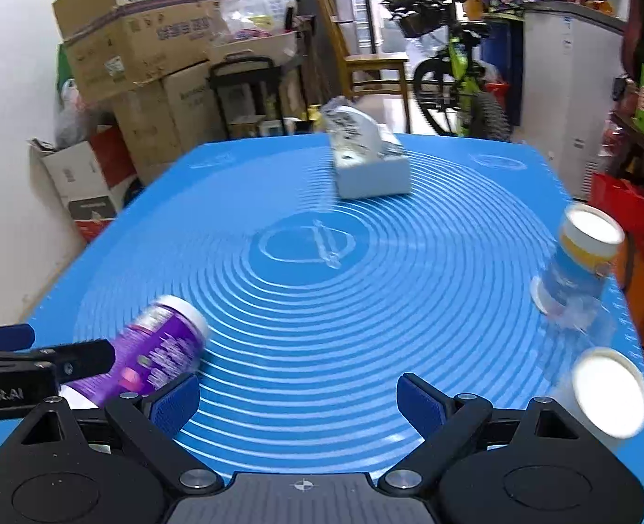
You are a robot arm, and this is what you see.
**Find the depth of the spot seen at (x=579, y=259). Use centimetres. Tell me briefly.**
Looks like 20.7 centimetres.

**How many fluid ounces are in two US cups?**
There are 16 US fluid ounces in two US cups.

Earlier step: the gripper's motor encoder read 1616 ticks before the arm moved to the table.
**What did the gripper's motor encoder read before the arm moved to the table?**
The encoder read 1616 ticks.

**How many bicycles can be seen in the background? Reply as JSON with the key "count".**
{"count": 1}

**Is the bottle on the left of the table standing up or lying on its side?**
The bottle is lying on its side.

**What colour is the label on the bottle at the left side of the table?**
Purple

